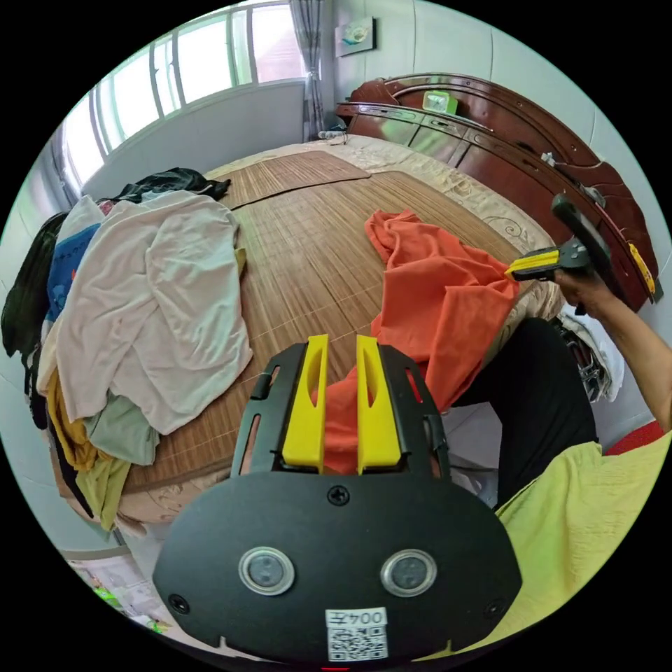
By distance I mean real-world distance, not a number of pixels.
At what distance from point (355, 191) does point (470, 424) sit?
3.786ft

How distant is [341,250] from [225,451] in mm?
476

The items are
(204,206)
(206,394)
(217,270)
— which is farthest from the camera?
(204,206)

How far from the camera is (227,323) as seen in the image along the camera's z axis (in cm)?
32.9

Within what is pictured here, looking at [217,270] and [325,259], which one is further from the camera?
[325,259]

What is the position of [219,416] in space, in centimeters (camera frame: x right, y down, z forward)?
(-20.2, 12.3, 28.4)

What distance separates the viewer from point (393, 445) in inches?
2.57

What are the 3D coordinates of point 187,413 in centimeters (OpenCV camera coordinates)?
(-26.9, 12.5, 27.8)

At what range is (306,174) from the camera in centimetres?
68.0

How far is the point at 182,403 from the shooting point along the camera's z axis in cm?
28.1

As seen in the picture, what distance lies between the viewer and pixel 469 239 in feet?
1.562

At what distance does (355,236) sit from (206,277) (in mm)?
369

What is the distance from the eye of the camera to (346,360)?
1.065 ft

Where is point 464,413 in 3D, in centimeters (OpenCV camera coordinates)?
(63.1, 35.3, 83.7)

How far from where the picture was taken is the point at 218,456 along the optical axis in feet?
0.836

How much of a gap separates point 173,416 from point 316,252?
18.25 inches

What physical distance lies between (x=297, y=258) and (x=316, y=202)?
0.290 m

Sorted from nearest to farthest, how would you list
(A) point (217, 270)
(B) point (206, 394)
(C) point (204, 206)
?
(B) point (206, 394) → (A) point (217, 270) → (C) point (204, 206)

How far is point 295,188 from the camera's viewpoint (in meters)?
0.609

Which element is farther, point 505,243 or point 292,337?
point 505,243

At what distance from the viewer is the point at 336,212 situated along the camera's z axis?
52.4 cm

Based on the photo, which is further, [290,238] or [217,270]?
[290,238]

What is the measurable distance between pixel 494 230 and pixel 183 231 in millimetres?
967
